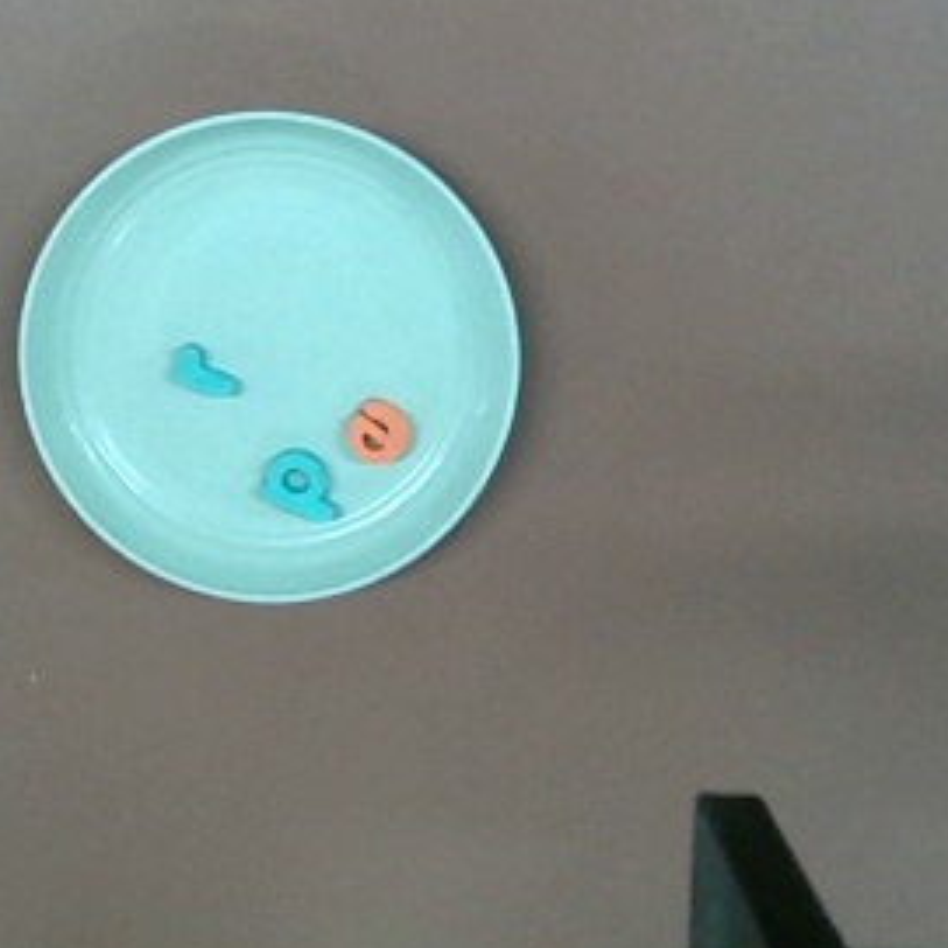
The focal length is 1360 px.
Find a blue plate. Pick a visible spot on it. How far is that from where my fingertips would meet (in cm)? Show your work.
Where the fingertips would meet: pixel (307, 823), depth ≈ 16.4 cm
Blue plate: pixel (267, 344), depth ≈ 55.7 cm
Ahead = object depth - fingertip depth = 55.7 - 16.4 = 39.3 cm
Right of the fingertips ≈ -4.2 cm
Down from the fingertips ≈ -5.4 cm
Straight-line distance = √(ahead² + right² + down²) = √(39.3² + (-4.2)² + (-5.4)²) = 39.9 cm
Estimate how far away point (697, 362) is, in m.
0.56
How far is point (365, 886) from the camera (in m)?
0.60
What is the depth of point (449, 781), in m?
0.59
